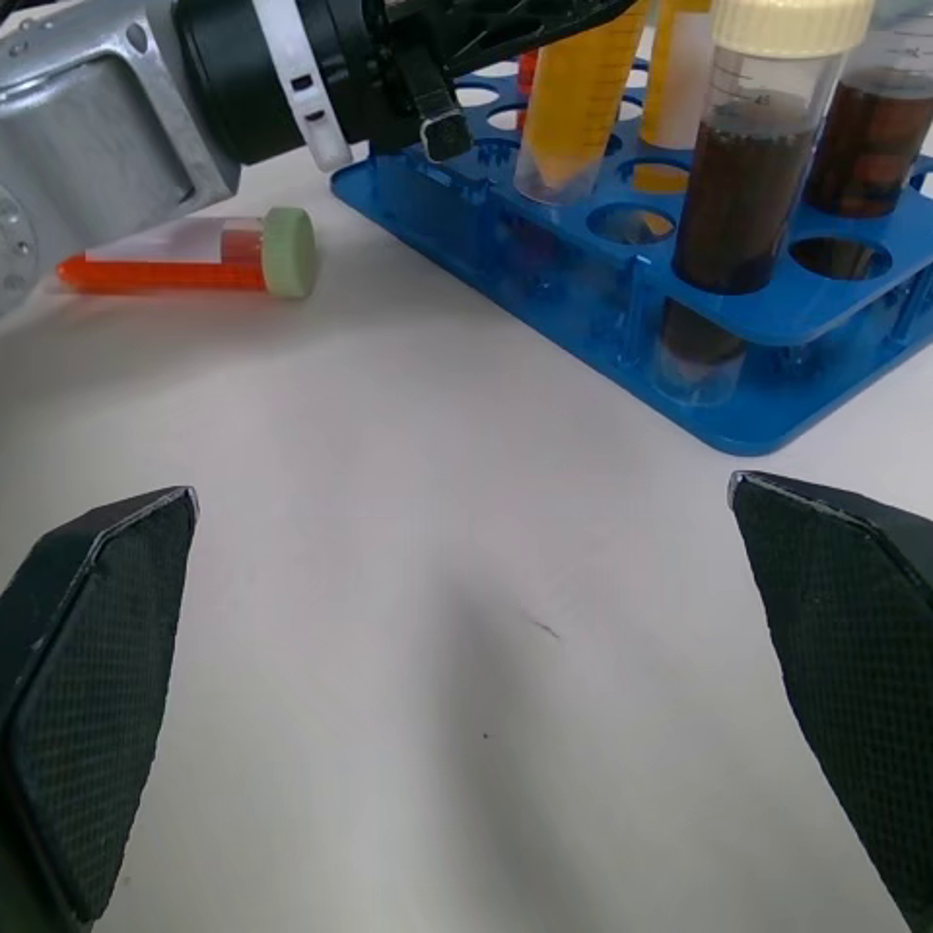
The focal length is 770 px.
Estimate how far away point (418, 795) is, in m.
0.159
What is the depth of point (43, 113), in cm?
19.6
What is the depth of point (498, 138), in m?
0.302
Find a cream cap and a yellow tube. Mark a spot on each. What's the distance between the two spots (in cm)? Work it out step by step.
Cream cap: at (795, 34), depth ≈ 18.1 cm
Yellow tube: at (584, 69), depth ≈ 23.7 cm
Difference in the image plane ≈ 4.2 cm
Depth difference = 23.7 − 18.1 = 5.6 cm
Straight-line distance = √(difference in the image plane² + depth difference²) = √(4.2² + 5.6²) = 7.0 cm
